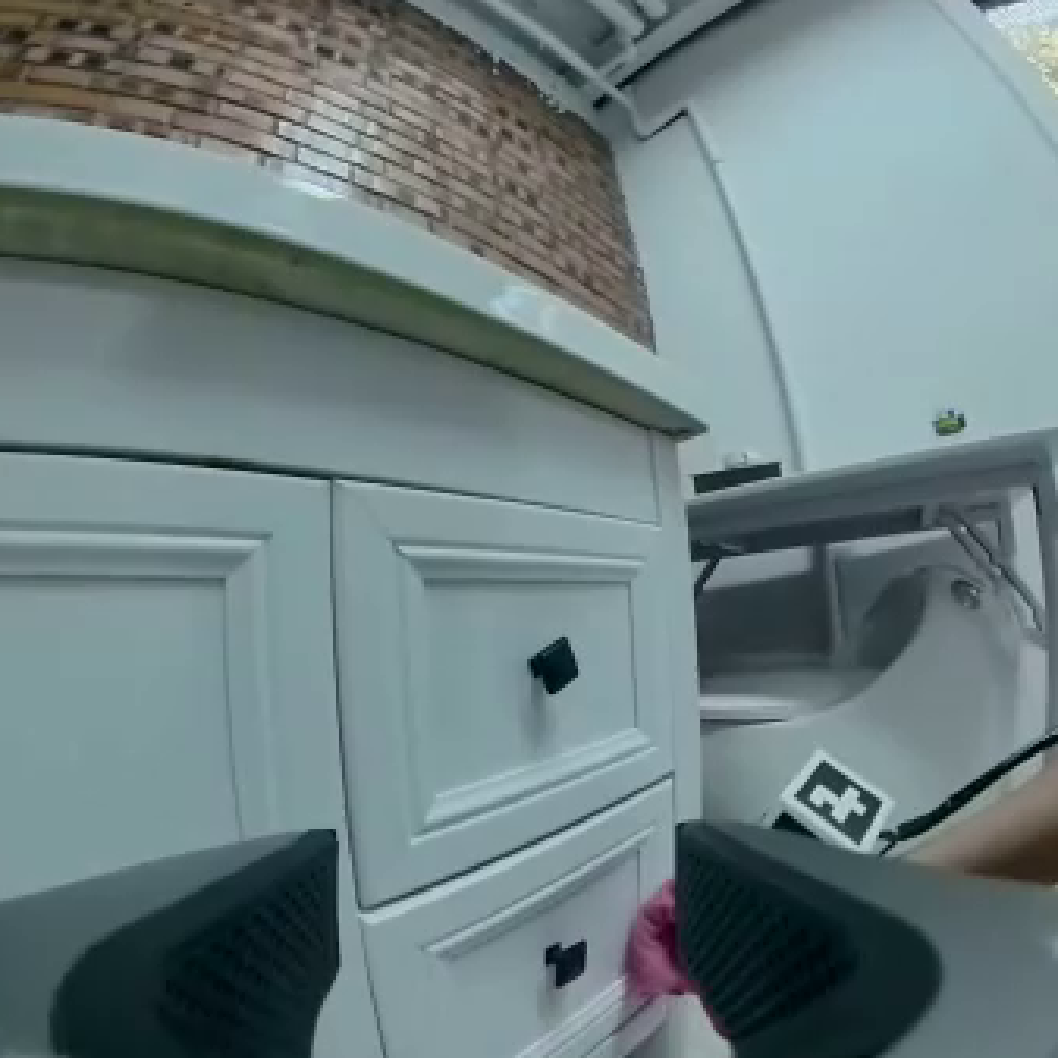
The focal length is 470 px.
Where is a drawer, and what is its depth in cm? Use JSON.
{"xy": [469, 758], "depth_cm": 27.0}
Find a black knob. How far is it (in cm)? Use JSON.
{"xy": [554, 663], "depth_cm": 30.0}
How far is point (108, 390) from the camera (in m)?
0.165
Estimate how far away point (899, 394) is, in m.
0.882
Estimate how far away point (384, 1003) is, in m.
0.208
